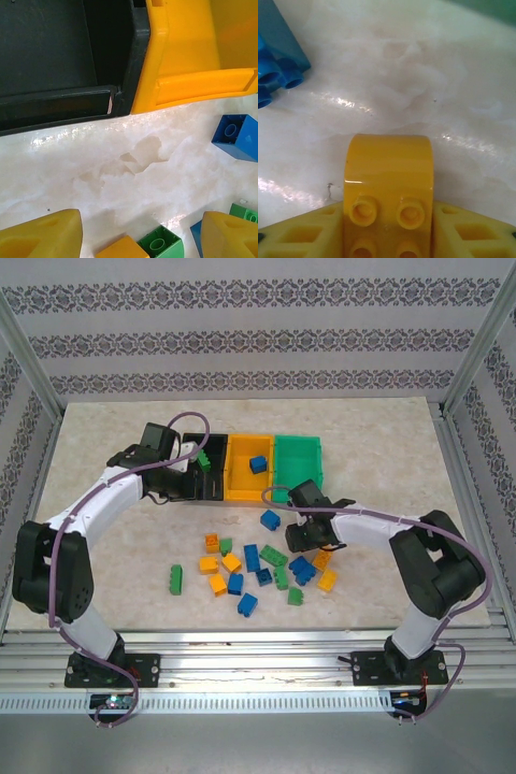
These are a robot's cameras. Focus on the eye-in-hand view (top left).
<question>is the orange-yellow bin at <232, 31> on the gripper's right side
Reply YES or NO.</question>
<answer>YES</answer>
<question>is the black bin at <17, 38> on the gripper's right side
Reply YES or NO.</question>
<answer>NO</answer>
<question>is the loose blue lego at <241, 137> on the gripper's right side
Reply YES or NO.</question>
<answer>YES</answer>
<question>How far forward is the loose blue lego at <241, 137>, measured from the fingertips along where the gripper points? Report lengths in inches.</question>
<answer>Approx. 5.4 in</answer>
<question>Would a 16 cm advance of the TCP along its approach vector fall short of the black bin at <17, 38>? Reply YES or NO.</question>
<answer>NO</answer>
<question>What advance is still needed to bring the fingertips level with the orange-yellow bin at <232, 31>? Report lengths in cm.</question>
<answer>Approx. 17.7 cm</answer>
